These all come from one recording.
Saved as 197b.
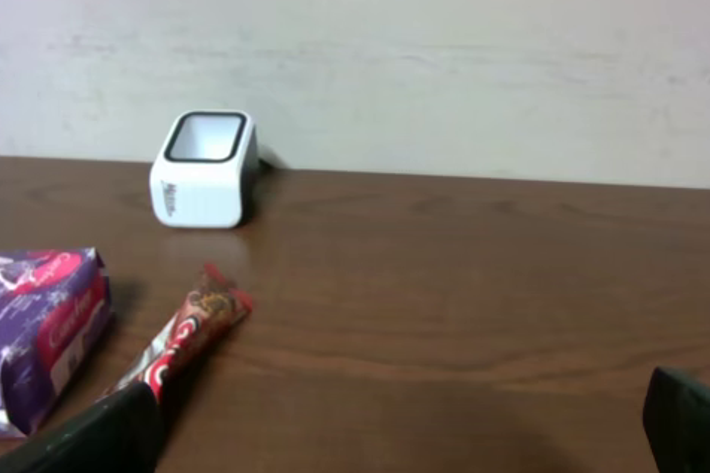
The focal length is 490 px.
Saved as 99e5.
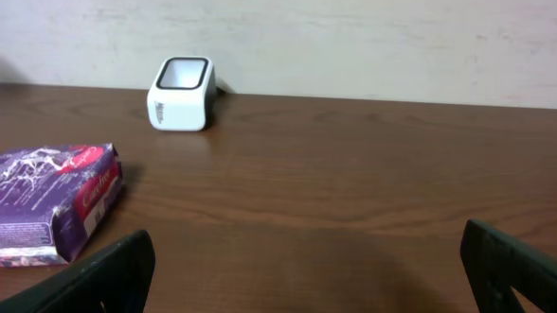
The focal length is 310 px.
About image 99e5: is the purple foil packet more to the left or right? Left.
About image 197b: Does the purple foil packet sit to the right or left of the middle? Left.
